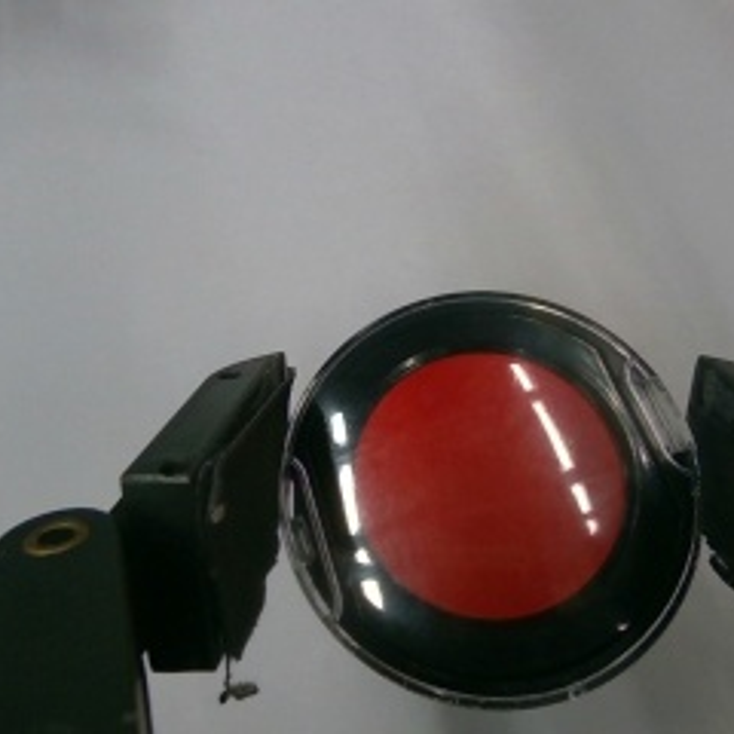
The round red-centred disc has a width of 32 millimetres.
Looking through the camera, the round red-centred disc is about 78 millimetres away.
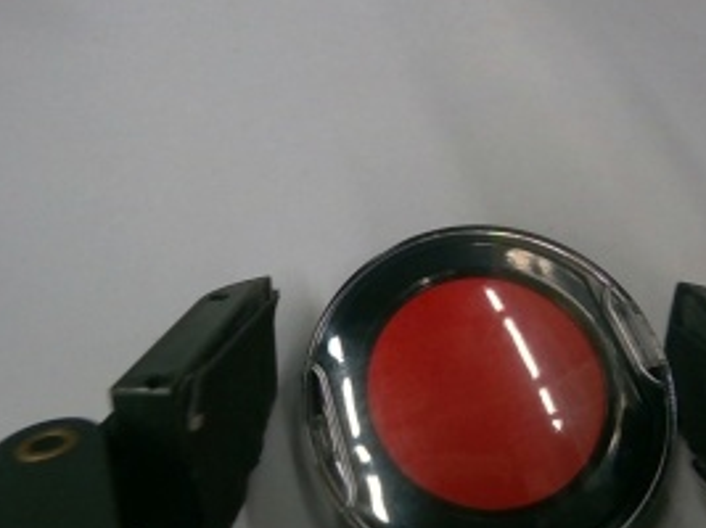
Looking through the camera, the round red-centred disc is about 96 millimetres away.
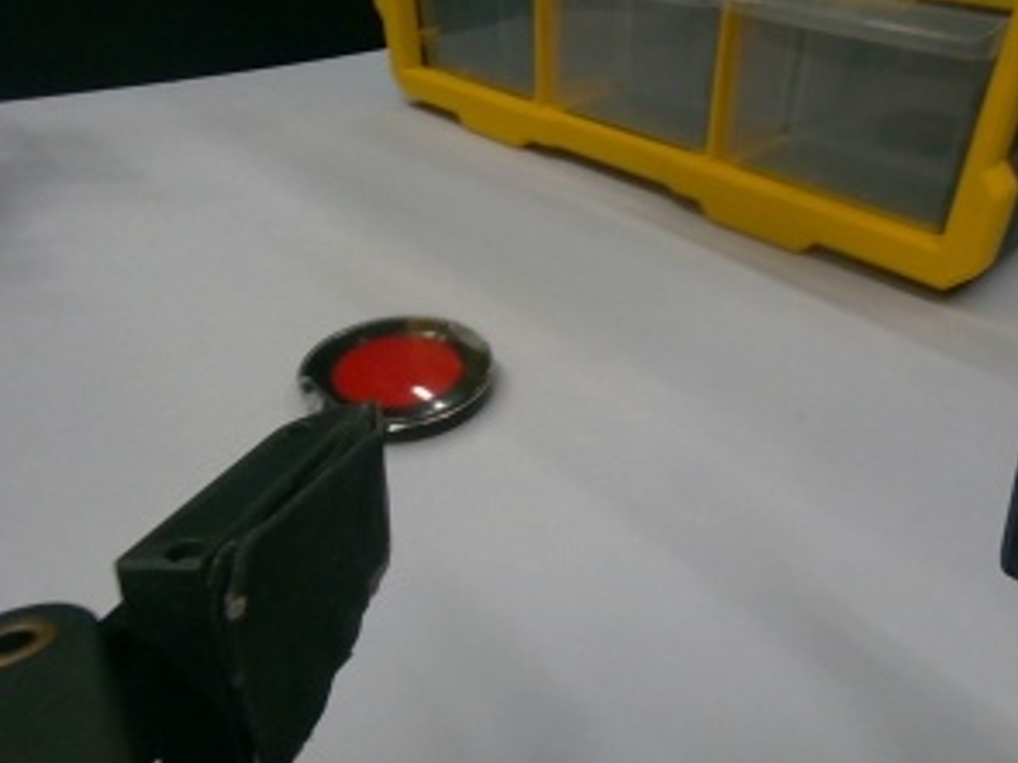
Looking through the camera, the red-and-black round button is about 246 millimetres away.
